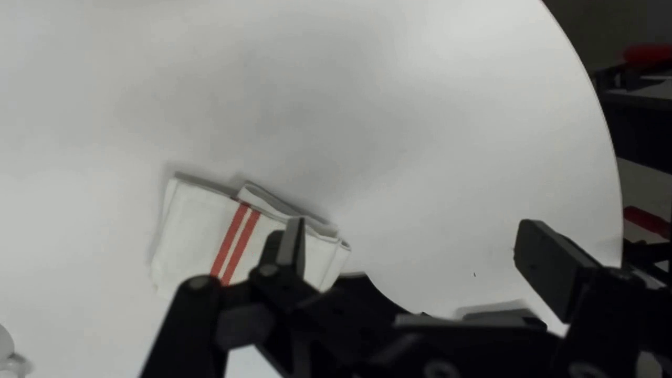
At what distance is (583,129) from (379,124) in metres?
0.200

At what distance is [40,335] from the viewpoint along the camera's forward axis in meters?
0.484

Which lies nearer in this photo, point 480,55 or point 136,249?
point 480,55

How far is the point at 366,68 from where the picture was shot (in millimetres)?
380

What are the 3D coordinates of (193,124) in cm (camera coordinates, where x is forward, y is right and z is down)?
(40.5, -15.0, -6.9)

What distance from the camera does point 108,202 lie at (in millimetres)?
433

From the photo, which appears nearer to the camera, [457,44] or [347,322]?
[347,322]

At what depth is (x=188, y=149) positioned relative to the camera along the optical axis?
1.351 feet

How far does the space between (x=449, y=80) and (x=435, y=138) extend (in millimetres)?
58

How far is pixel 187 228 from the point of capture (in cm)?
40.9

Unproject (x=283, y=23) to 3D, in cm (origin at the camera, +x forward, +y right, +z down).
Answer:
(37.4, -5.2, -16.2)

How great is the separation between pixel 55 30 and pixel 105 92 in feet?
0.242

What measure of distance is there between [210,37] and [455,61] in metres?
0.241

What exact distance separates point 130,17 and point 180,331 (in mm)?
393

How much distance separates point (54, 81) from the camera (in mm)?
402

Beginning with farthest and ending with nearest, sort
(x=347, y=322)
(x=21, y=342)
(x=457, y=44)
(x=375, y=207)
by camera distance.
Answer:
(x=21, y=342)
(x=375, y=207)
(x=457, y=44)
(x=347, y=322)

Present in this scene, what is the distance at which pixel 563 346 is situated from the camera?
0.260ft

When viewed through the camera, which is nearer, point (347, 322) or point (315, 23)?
point (347, 322)

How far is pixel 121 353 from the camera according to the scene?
48.5cm

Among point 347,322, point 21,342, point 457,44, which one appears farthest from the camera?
point 21,342

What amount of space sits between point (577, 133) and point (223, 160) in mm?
362

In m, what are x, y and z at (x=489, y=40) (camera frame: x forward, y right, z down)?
(0.366, 0.145, -0.143)

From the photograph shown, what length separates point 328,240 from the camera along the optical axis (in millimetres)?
403
